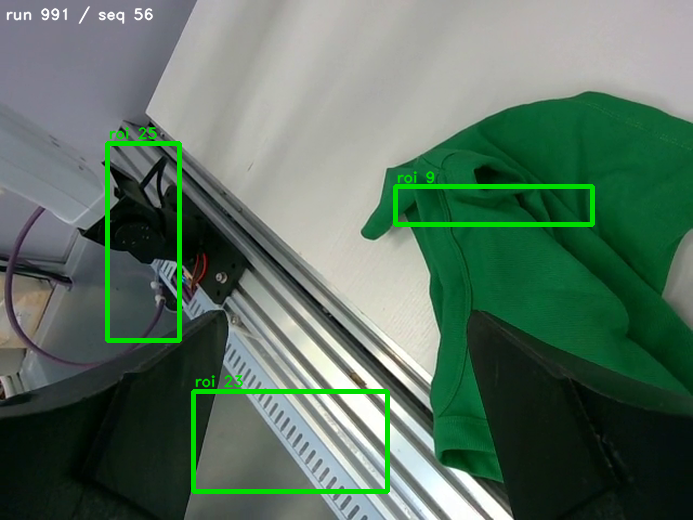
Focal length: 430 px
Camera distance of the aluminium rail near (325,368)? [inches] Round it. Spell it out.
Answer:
Seventeen inches.
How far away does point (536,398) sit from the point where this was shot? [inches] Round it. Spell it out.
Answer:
Four inches.
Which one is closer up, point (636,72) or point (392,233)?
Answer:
Point (636,72).
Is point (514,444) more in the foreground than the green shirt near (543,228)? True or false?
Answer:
True.
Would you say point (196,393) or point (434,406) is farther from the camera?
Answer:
Point (434,406).
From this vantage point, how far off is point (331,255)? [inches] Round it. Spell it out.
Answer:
Seventeen inches.
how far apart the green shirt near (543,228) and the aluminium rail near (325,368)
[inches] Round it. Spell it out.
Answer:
Ten inches.
